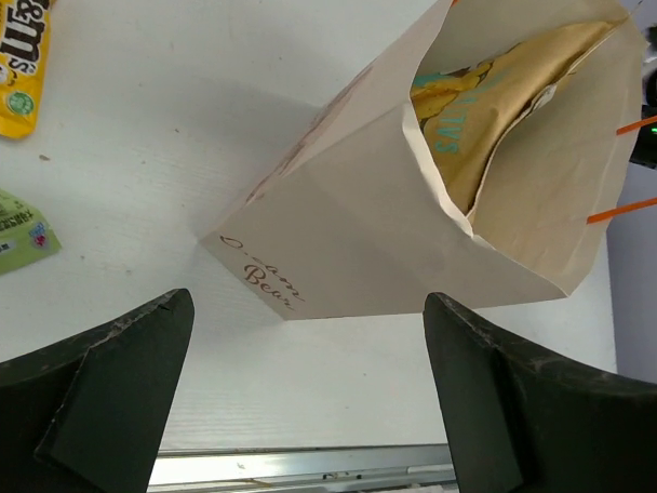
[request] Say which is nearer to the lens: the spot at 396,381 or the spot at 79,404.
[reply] the spot at 79,404
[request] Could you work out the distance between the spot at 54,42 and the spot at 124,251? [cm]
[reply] 17.5 centimetres
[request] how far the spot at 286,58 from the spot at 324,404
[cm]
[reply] 35.8 centimetres
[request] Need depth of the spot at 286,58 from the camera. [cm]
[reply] 45.2 centimetres
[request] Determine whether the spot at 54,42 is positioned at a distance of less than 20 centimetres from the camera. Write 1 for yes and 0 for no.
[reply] 0
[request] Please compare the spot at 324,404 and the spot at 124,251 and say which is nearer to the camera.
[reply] the spot at 124,251
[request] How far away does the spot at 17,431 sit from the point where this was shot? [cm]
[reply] 6.4 centimetres
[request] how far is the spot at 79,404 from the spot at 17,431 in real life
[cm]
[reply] 1.6 centimetres
